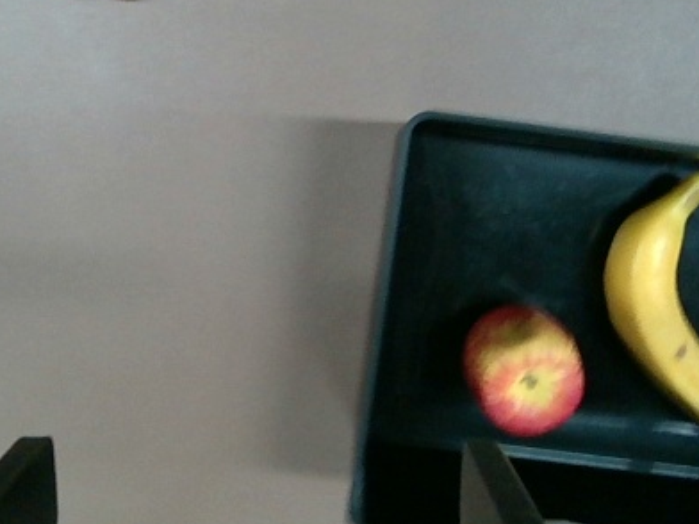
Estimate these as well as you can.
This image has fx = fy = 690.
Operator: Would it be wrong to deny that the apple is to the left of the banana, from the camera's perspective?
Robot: yes
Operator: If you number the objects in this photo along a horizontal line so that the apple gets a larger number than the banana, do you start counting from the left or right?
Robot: right
